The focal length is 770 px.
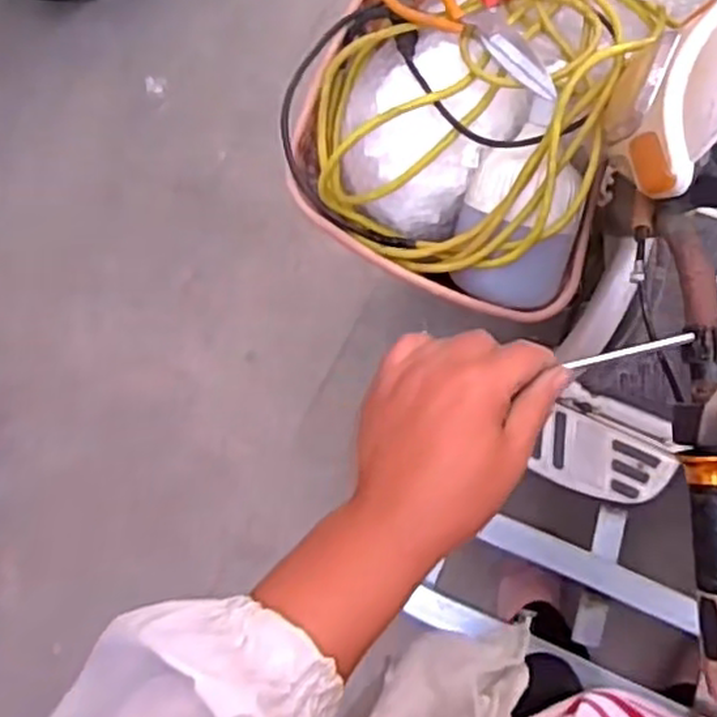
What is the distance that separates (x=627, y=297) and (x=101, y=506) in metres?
1.022

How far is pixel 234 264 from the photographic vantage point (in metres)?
1.488

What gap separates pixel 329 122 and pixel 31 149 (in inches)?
46.17

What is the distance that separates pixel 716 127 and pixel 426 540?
0.906 ft

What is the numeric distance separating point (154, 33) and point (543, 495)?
1.210 meters

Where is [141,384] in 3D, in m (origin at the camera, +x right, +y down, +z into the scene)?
(-0.345, 0.018, 1.508)

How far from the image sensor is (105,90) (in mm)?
1648

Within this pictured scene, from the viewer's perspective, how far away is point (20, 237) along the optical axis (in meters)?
1.611

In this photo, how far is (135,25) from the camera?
5.368ft

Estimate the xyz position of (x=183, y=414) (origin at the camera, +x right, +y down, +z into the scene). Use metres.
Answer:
(-0.271, 0.069, 1.488)

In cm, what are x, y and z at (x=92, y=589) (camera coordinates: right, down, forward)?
(-38.1, 32.6, 147.8)

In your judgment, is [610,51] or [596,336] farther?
[596,336]

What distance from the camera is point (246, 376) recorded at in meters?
1.460

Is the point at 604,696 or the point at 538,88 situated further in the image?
the point at 538,88

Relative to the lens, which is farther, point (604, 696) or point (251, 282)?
point (251, 282)

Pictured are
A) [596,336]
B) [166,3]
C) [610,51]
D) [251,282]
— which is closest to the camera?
[610,51]

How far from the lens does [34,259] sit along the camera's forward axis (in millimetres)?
1592

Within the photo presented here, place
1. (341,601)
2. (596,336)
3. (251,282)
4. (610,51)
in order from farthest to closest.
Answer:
(251,282), (596,336), (610,51), (341,601)

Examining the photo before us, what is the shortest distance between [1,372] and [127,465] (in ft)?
0.904

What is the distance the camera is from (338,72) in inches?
25.44

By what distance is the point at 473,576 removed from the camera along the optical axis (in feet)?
4.180

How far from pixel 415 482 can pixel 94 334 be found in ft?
4.067

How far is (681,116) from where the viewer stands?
0.438 m
